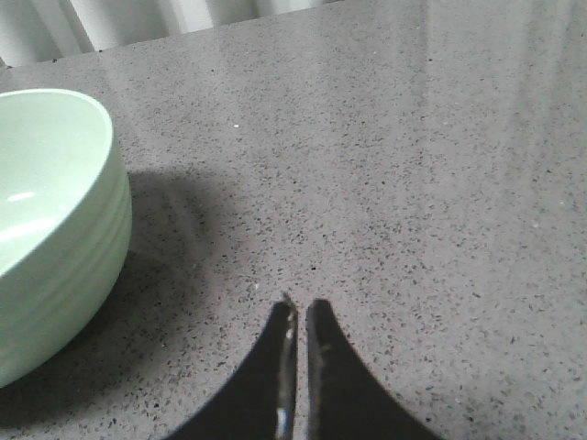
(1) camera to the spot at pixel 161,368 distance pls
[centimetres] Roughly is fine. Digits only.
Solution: 23
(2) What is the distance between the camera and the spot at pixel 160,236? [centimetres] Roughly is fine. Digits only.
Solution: 31
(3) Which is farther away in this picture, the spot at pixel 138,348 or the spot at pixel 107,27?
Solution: spot at pixel 107,27
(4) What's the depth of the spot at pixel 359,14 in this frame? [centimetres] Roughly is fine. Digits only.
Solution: 53
